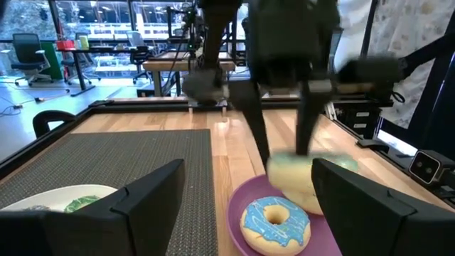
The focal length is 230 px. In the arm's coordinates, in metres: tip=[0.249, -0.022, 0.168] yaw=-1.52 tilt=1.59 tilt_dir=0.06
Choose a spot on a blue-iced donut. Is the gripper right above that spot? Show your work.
Blue-iced donut: at (276, 220)
Going straight down, the gripper lands: below the picture
Gap right in the picture: about 0.049 m
Gap up in the picture: about 0.137 m
Picture right, in the arm's axes = (cos(yaw), sin(yaw)) = (cos(-1.52), sin(-1.52)) = (0.051, -0.999)
Picture up, in the arm's axes = (-sin(yaw), cos(yaw)) = (0.999, 0.051)
Move = gap right * picture right + gap up * picture up = 0.049 * (0.051, -0.999) + 0.137 * (0.999, 0.051) = (0.139, -0.042) m
Goal = tip + move = (0.249, -0.022) + (0.139, -0.042) = (0.388, -0.064) m
Distance to move = sqrt(0.139^2 + (-0.042)^2) = 0.145 m
Lined up (within 0.02 m)? 0.145 >= 0.02, so no
